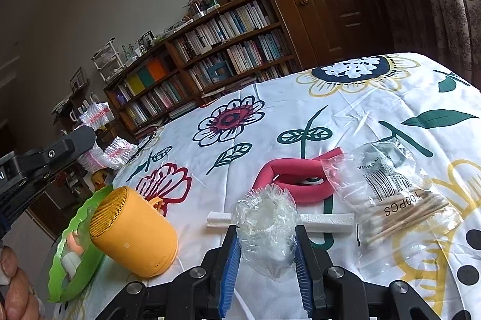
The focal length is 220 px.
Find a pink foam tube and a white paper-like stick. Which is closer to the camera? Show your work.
Pink foam tube: at (291, 172), depth ≈ 19.6 cm
White paper-like stick: at (342, 223), depth ≈ 15.0 cm
Compare the depths: 15.0 < 19.6
Closer: white paper-like stick
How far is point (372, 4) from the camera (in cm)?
112.1
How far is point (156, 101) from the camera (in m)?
1.599
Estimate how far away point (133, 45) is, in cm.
134.6
